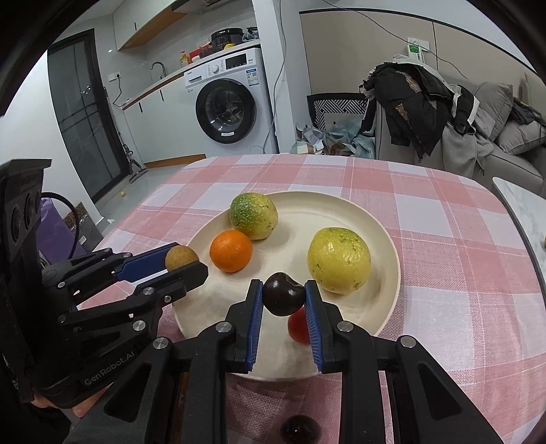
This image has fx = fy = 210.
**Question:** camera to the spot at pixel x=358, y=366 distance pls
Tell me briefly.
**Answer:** The distance from the camera to the spot at pixel x=358, y=366 is 5.5 centimetres.

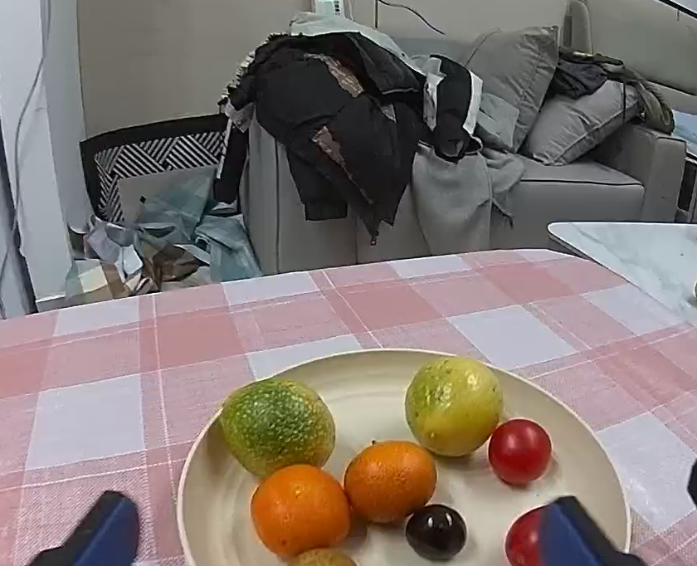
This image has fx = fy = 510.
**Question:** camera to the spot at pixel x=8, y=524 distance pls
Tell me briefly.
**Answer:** The distance from the camera to the spot at pixel x=8, y=524 is 17.7 centimetres.

